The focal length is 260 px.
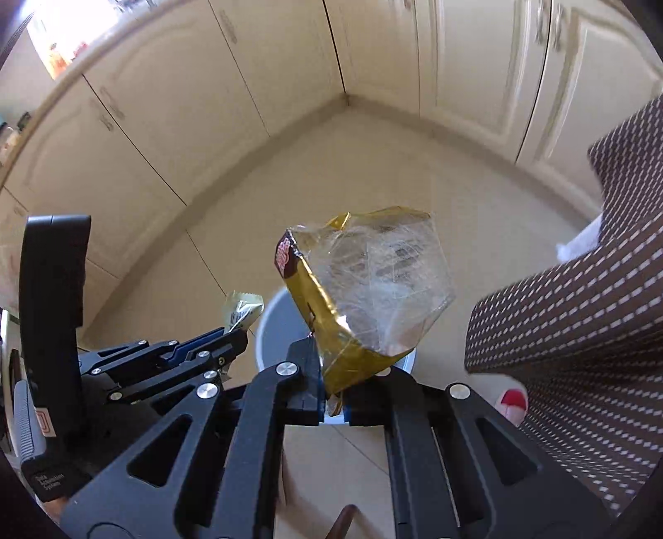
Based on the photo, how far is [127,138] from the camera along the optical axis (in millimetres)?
531

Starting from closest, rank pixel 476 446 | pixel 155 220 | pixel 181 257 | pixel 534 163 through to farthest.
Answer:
pixel 476 446 → pixel 534 163 → pixel 155 220 → pixel 181 257

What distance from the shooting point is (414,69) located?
26.96 inches

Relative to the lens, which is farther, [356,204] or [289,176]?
[289,176]

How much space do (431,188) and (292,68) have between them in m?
0.70

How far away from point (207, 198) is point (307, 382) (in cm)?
99.5

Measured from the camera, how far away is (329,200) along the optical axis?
0.83 m

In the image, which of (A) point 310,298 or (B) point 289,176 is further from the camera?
(B) point 289,176

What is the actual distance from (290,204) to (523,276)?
30.54 inches

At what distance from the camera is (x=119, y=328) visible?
30.09 inches

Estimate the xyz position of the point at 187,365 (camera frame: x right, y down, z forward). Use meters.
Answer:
(-0.076, 0.057, 0.109)

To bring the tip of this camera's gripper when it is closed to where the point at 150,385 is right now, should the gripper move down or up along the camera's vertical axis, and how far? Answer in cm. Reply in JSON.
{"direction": "down", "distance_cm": 2.3}

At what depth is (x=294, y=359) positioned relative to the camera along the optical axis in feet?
0.30

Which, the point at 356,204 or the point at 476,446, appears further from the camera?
the point at 356,204

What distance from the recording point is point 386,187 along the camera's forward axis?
814 mm

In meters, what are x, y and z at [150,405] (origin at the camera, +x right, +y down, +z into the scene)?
(-0.073, 0.060, 0.069)

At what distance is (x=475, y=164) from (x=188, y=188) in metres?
1.05

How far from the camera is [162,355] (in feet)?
0.43

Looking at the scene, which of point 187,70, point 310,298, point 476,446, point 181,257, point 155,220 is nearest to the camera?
point 476,446

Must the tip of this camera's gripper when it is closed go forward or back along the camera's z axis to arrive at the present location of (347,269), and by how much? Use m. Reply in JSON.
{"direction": "back", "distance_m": 0.050}

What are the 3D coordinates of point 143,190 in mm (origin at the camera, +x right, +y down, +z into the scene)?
(-649, -223, 678)

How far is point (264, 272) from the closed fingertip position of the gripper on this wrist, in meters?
0.65

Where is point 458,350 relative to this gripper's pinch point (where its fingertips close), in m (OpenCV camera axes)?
(0.302, 0.194, 0.407)

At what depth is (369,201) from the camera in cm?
79.7

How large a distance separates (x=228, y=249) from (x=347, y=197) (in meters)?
0.43

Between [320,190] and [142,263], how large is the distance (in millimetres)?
763

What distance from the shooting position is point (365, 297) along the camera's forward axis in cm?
7.5
